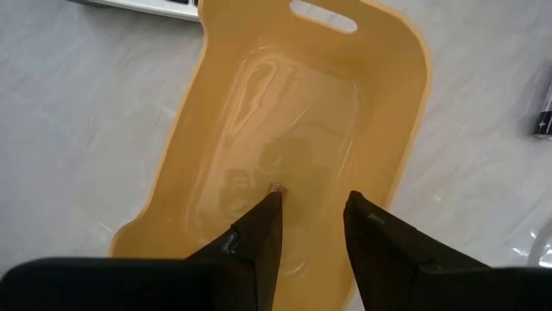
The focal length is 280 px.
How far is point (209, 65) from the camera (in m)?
0.143
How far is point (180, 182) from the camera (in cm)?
15.9
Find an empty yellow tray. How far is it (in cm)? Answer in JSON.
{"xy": [345, 96], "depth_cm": 17.0}
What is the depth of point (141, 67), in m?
0.179
